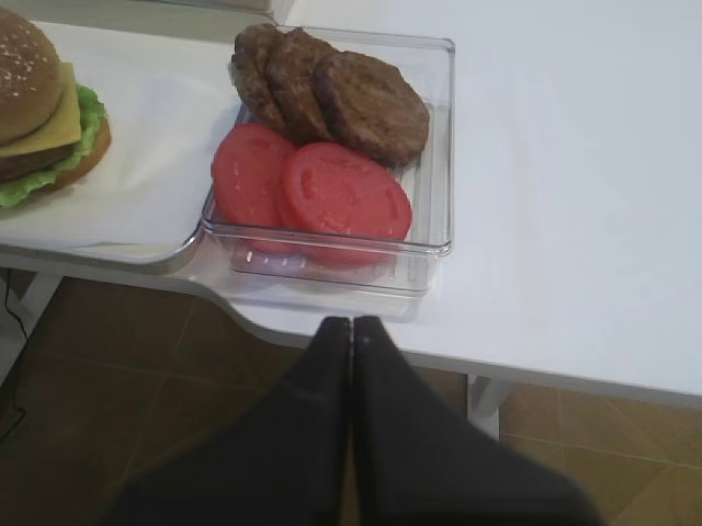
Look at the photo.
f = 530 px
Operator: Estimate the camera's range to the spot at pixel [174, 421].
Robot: Its depth is about 104.7 centimeters.
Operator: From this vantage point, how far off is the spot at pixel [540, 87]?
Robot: Approximately 43.5 centimeters.
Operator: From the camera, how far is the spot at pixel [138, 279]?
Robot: I'd say 31.4 centimeters.
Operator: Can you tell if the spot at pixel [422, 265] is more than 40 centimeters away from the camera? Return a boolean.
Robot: false
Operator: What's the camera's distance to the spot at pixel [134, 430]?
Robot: I'd estimate 103.7 centimeters.
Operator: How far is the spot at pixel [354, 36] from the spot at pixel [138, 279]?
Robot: My estimate is 25.2 centimeters.
